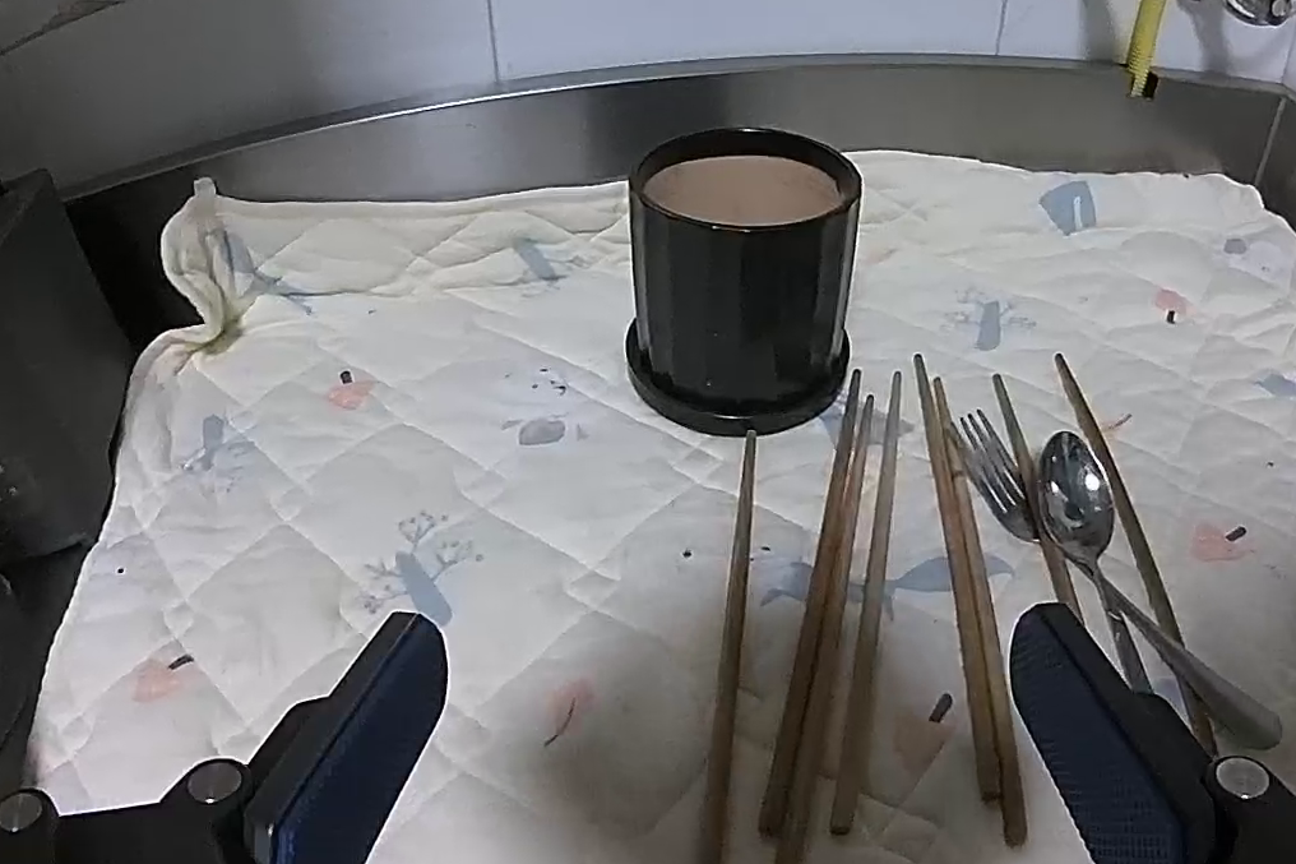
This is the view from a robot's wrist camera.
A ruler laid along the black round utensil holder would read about 0.151m.
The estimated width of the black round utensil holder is 0.094m.
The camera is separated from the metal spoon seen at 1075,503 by 0.307m.
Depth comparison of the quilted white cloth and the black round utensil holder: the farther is the quilted white cloth.
